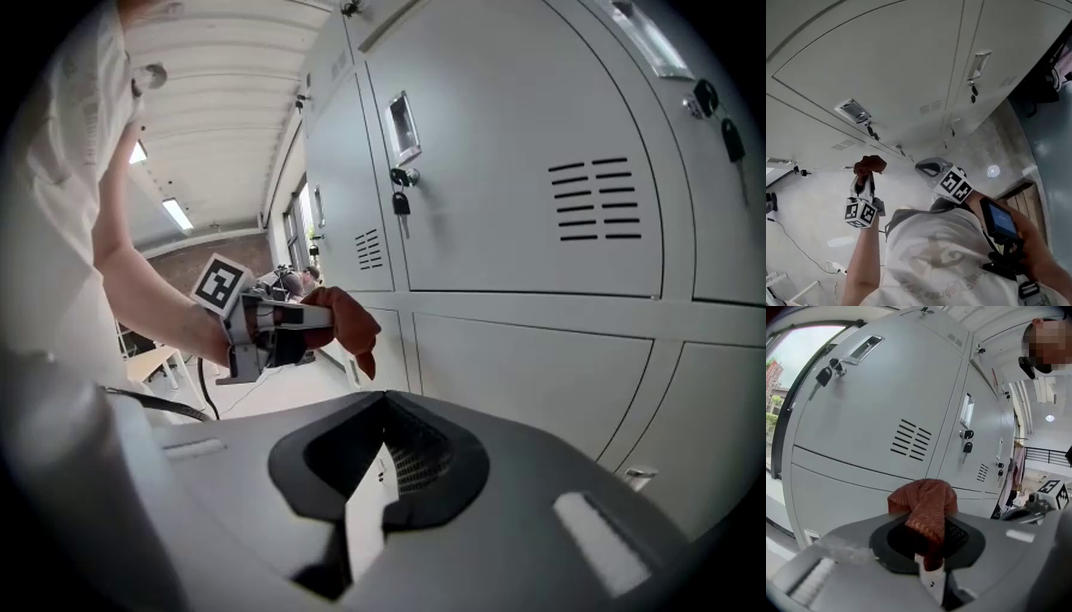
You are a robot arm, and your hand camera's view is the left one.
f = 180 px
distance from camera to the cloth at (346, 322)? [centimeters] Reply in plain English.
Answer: The camera is separated from the cloth at (346, 322) by 22.6 cm.
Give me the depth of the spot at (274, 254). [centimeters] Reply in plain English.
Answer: Seen from the camera, the spot at (274, 254) lies at a depth of 373.2 cm.
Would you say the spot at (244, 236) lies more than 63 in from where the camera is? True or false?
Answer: True.
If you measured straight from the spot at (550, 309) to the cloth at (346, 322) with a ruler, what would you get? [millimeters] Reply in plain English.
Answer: The spot at (550, 309) and the cloth at (346, 322) are 212 mm apart.
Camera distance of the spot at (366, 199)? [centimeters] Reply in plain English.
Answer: The distance between the lens and the spot at (366, 199) is 24.9 cm.
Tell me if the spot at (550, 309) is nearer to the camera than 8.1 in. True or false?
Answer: True.
